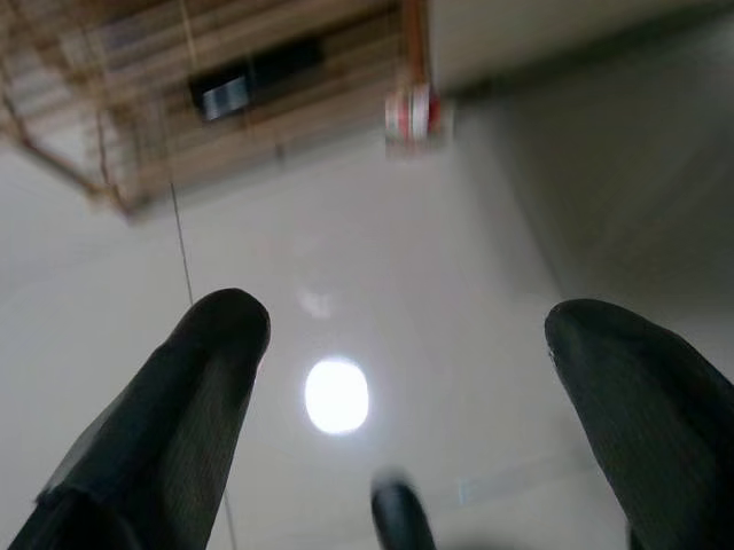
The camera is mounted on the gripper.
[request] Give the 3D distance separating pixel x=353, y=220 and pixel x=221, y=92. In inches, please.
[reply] about 12.4 inches
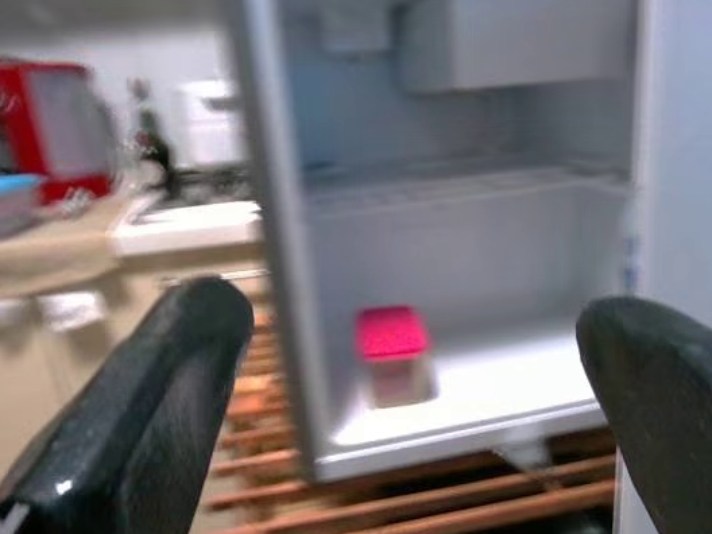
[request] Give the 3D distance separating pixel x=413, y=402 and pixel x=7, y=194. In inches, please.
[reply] about 28.4 inches
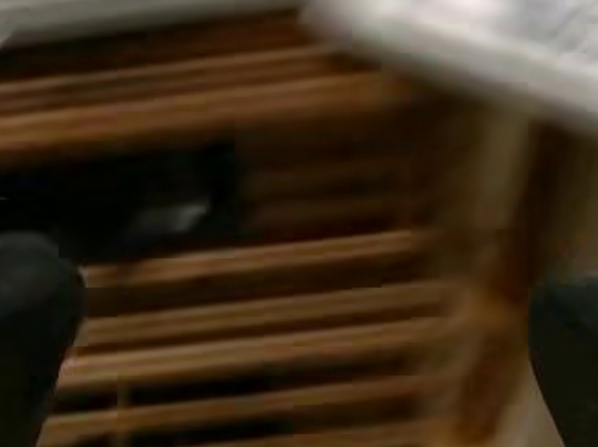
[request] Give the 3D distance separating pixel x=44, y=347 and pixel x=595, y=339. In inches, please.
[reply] about 2.5 inches
